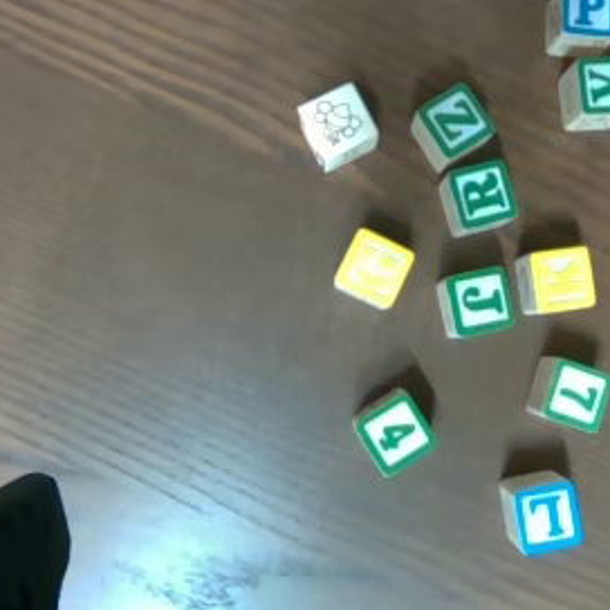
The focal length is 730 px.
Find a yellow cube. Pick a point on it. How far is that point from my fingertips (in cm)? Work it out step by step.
Where the fingertips would meet: pixel (403, 520), depth ≈ 9.5 cm
Yellow cube: pixel (377, 261), depth ≈ 35.1 cm
Forward = object depth − fingertip depth = 35.1 − 9.5 = 25.6 cm
Right of the fingertips ≈ -1.5 cm
Down from the fingertips ≈ -3.4 cm
Straight-line distance = √(forward² + right² + down²) = √(25.6² + (-1.5)² + (-3.4)²) = 25.9 cm
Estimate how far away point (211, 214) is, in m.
0.373
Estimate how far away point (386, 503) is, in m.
0.369
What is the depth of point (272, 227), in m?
0.376
